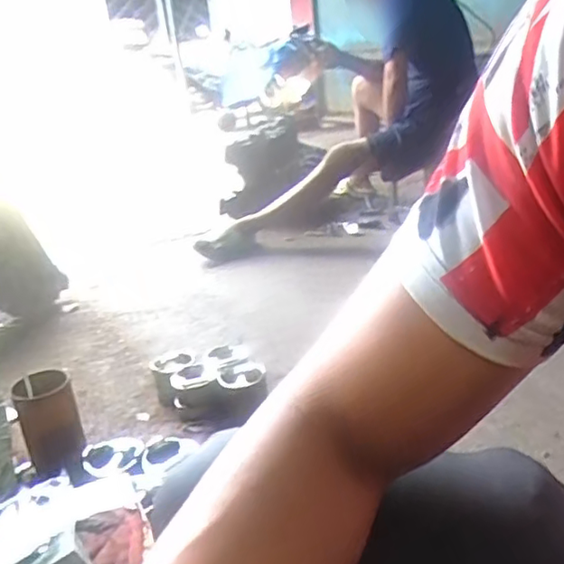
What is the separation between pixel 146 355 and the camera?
1523 millimetres

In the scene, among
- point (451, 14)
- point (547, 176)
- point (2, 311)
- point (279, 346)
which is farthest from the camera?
point (451, 14)

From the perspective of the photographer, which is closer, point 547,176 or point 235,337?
point 547,176

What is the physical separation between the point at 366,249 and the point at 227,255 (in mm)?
473

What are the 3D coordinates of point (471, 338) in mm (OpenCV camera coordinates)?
(82, 25, 266)

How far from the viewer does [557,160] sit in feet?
0.74

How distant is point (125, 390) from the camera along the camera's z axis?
136.4 cm

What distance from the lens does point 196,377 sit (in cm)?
120.8

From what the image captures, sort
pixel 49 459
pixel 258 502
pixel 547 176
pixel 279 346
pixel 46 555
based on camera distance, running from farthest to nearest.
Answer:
pixel 279 346, pixel 49 459, pixel 46 555, pixel 258 502, pixel 547 176

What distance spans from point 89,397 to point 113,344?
0.23 metres

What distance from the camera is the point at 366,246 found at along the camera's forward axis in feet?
6.62

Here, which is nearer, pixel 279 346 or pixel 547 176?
pixel 547 176

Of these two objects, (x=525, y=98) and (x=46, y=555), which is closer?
(x=525, y=98)

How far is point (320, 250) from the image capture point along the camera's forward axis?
207.7cm

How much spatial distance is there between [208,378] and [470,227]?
3.249 ft

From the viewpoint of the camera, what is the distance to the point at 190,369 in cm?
123.6

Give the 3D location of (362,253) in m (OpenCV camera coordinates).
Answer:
(0.258, -0.091, 1.967)

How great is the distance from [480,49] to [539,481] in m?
2.20

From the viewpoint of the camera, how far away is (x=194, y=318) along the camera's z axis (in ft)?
5.53

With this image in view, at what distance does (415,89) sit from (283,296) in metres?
0.83

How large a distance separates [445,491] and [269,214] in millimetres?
1688

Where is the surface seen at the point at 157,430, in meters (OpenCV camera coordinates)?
(-0.239, 0.287, 1.192)

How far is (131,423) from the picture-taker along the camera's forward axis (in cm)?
123.9
